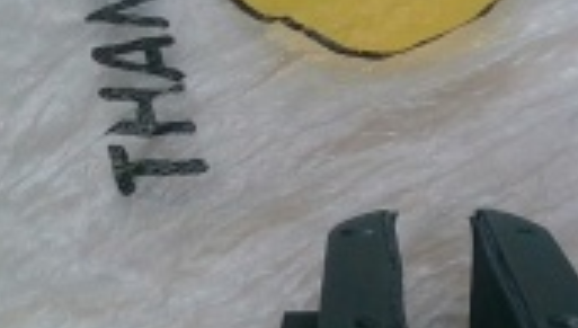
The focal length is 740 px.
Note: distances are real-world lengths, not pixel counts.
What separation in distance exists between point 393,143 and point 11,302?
0.205 ft

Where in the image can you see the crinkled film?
[167, 28]

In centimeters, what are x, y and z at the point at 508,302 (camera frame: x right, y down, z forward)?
(2.4, 1.5, 7.6)

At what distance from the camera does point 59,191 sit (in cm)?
12.0

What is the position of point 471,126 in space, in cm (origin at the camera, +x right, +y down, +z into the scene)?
(3.1, -0.6, 12.3)

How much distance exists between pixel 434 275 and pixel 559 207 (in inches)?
0.90

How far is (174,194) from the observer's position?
0.117 meters

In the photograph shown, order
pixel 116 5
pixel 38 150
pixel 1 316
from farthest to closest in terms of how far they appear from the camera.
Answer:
pixel 116 5, pixel 38 150, pixel 1 316

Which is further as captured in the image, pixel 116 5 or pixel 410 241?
pixel 116 5

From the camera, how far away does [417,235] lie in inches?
4.31

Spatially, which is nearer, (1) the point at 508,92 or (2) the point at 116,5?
(1) the point at 508,92

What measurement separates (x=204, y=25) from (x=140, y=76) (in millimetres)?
19

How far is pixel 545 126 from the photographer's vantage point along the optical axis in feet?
0.396

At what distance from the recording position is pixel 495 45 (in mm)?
138

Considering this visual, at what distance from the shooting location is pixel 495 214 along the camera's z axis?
9.5 cm

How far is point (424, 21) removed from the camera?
0.478ft

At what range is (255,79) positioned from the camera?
13.8cm

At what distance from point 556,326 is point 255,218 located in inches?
2.12
